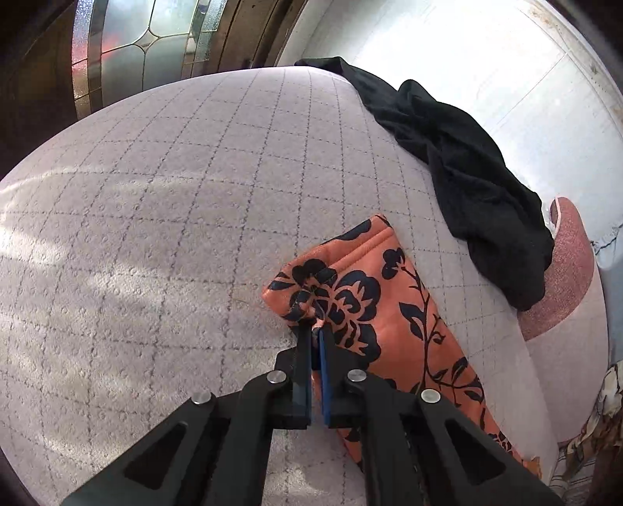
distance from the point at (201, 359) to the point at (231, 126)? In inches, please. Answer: About 7.1 in
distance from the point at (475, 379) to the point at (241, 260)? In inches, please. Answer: About 7.9 in
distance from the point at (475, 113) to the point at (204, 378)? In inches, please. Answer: About 26.4 in
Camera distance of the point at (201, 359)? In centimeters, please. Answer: About 10.3 cm
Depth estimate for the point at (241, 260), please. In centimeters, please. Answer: About 13.3 cm
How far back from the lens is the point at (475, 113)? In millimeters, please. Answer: About 376 mm
